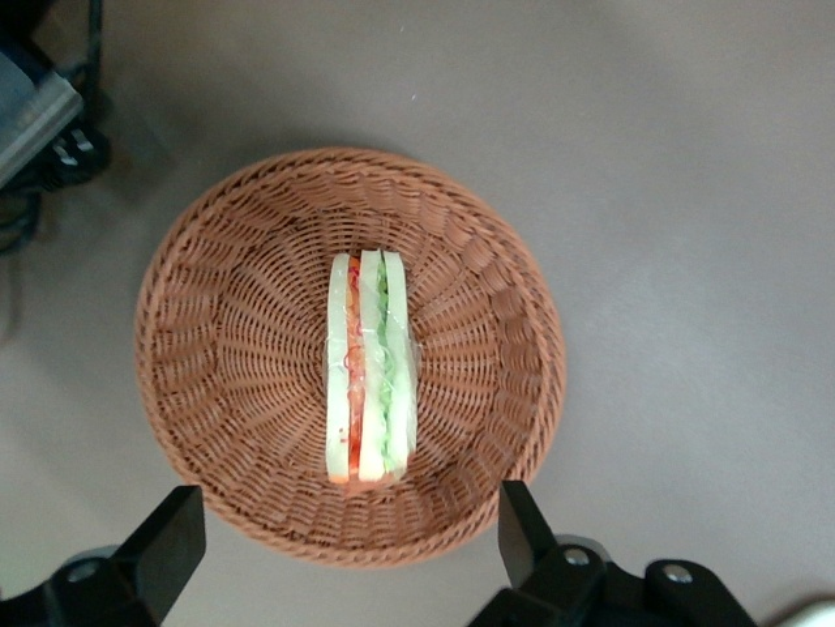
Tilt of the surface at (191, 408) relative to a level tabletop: 55°
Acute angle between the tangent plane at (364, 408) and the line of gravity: 47°
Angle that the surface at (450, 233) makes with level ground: 59°
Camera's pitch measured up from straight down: 13°
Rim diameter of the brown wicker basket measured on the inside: 11 in
